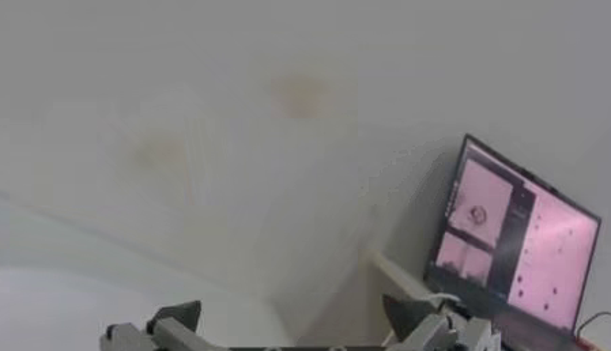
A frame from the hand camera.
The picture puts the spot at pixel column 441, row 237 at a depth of 0.738 meters.
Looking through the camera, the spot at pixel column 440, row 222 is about 0.741 meters away.
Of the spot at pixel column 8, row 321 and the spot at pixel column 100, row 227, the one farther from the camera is the spot at pixel column 100, row 227.
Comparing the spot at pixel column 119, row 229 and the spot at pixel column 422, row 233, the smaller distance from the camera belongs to the spot at pixel column 119, row 229.
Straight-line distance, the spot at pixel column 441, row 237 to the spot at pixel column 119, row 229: 0.506 meters.
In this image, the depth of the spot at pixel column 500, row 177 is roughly 0.816 meters.
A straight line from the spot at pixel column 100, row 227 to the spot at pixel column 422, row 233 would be 0.550 meters long.
